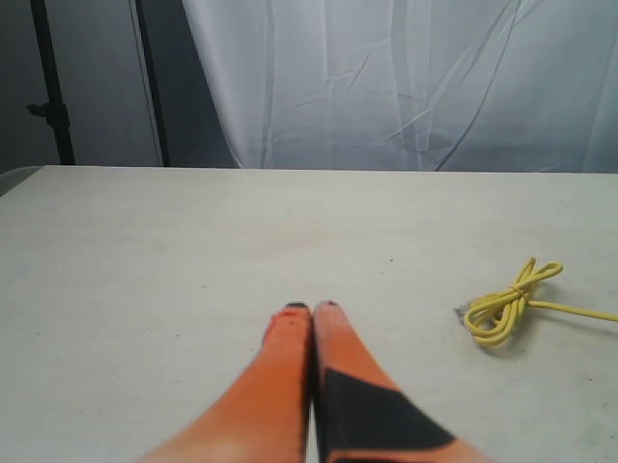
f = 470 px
Q: What distance separates the point at 323,324 from the camera? Answer in m. A rough figure will do. Digits only.
A: 0.10
Q: What's the distance from my viewpoint to the point at 502,396? Answer in m. A rough figure will do. Digits only.
A: 0.34
Q: Could you estimate how far the point at 477,248 is from the camera? Answer in m. A rough figure will do. Digits only.
A: 0.50
Q: quick check: the point at 159,209 or the point at 614,317 closer to cam?
A: point at 614,317
Q: between the point at 306,264 and the point at 106,131 which is further from camera
A: point at 106,131
